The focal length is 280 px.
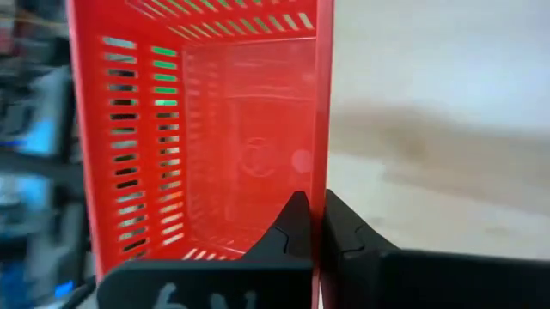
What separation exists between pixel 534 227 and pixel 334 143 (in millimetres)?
225

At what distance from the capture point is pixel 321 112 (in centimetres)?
8.8

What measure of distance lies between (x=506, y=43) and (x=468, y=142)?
106 millimetres

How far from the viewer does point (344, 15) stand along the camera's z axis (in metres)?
0.401

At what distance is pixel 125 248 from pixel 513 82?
366 millimetres

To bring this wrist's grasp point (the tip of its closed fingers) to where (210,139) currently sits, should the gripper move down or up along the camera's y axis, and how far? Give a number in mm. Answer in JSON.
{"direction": "up", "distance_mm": 30}

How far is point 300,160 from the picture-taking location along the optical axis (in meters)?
0.177

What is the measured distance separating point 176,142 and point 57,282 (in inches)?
44.66

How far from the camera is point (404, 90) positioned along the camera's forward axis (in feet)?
1.111

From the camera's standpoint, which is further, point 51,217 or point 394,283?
point 51,217

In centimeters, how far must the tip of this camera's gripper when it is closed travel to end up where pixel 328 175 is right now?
29.2

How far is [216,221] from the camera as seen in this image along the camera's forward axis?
7.80 inches

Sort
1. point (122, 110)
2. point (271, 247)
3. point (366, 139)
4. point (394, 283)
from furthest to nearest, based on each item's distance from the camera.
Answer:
point (366, 139)
point (122, 110)
point (271, 247)
point (394, 283)

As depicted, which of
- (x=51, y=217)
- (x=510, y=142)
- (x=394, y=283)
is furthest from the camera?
(x=51, y=217)

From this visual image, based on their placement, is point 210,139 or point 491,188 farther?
point 491,188

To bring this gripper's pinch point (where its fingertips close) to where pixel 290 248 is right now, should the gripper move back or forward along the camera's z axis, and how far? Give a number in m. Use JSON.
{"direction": "back", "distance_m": 0.047}

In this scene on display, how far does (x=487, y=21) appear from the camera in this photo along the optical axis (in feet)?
0.953

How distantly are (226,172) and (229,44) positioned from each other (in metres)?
0.087

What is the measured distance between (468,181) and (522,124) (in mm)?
71

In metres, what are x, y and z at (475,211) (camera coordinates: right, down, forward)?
(0.205, 0.057, 0.283)

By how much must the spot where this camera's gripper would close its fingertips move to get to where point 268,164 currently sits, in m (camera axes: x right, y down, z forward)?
(-0.016, -0.013, 0.075)

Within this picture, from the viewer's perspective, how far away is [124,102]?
16.3 cm

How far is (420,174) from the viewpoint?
319 millimetres

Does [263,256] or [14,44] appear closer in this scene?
[263,256]

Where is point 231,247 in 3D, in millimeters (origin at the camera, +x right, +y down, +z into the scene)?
(-31, 65, 195)

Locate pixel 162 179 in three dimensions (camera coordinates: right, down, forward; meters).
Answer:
(-0.076, 0.016, 0.185)

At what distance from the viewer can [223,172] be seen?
0.194 metres
